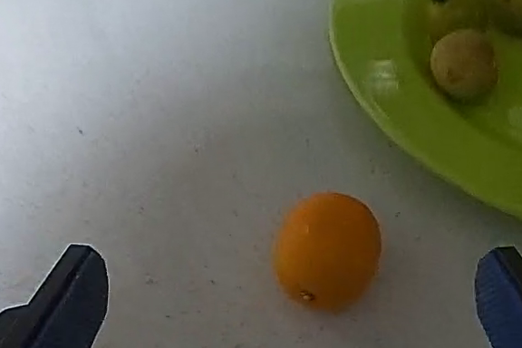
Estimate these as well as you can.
Tell me how wide the small orange at pixel (329, 239) is. Answer: 3.0 cm
